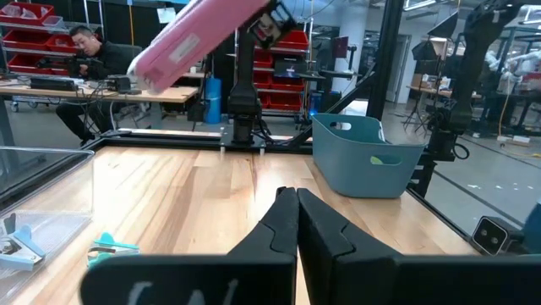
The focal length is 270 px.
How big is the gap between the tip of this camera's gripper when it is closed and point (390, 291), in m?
0.072

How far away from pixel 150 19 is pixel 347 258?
5.281 m

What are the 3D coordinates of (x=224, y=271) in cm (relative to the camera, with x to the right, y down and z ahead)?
(-0.6, 1.5, 3.5)

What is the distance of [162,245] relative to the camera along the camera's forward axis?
37.1 centimetres

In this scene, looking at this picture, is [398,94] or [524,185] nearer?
[524,185]

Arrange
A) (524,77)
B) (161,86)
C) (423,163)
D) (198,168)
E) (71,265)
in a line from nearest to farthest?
(161,86)
(71,265)
(198,168)
(423,163)
(524,77)

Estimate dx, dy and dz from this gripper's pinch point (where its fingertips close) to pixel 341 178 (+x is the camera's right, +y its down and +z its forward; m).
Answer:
(0.124, 0.027, 0.429)

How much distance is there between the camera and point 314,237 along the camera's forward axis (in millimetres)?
75

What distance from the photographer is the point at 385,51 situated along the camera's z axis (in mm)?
708

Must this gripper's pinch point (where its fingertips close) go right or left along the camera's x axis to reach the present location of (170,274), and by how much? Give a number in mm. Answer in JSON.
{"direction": "left", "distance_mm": 23}

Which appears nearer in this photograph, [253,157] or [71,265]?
[71,265]

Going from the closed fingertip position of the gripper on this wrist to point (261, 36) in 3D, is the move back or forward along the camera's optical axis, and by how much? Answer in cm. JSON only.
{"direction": "forward", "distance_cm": 24.2}

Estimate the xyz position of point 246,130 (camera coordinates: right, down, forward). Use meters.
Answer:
(-0.073, -0.069, 0.759)

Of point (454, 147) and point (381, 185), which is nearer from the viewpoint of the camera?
point (381, 185)

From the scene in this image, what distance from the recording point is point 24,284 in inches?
11.58

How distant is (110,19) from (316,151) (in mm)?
5038

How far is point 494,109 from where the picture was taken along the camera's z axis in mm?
4428

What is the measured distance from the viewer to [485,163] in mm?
3538

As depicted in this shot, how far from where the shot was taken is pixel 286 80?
453.6 cm

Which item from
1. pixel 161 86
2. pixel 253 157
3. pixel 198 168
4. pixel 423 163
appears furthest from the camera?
pixel 423 163

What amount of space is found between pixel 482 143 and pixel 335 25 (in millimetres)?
3048

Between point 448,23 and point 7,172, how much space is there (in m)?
5.302

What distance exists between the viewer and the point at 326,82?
3.536 metres

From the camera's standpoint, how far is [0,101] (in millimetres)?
2129

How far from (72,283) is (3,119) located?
9.176ft

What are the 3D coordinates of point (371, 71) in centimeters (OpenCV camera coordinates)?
(26.8, -22.6, 74.1)

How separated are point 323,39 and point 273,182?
13.983ft
